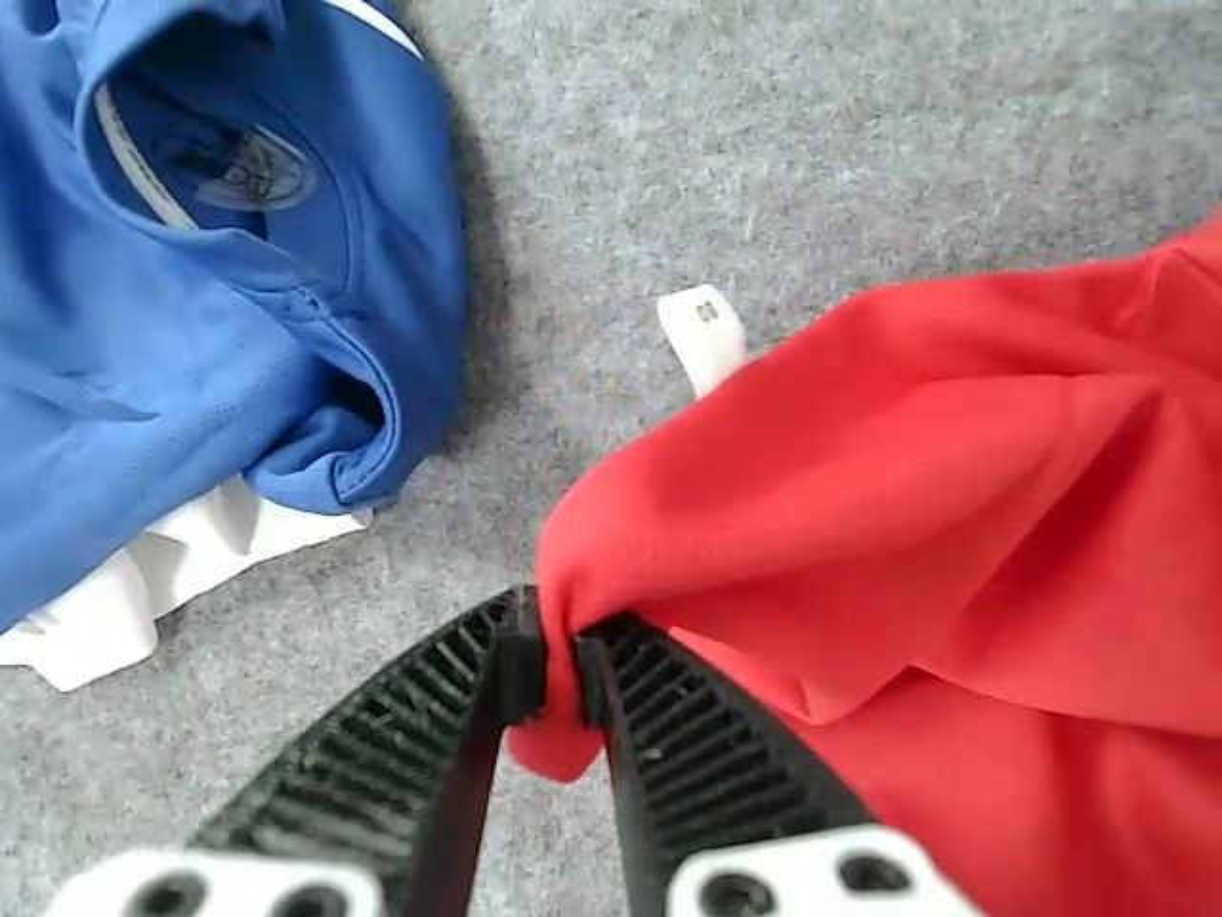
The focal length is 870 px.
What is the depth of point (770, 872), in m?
0.073
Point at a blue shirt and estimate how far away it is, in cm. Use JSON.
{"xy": [172, 344], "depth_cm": 20.2}
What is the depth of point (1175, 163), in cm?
19.0
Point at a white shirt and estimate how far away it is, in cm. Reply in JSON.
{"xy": [136, 583], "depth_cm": 22.8}
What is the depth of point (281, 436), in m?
0.195
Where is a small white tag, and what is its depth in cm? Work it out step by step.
Location: (703, 333)
Endpoints: (675, 350), (740, 318)
Apparent size = √((740 - 675)² + (350 - 318)²) = 72 px
True size ≈ 1.7 cm
Distance = focal length × true size / apparent size = 870 × 1.7 / 72 = 20.5 cm
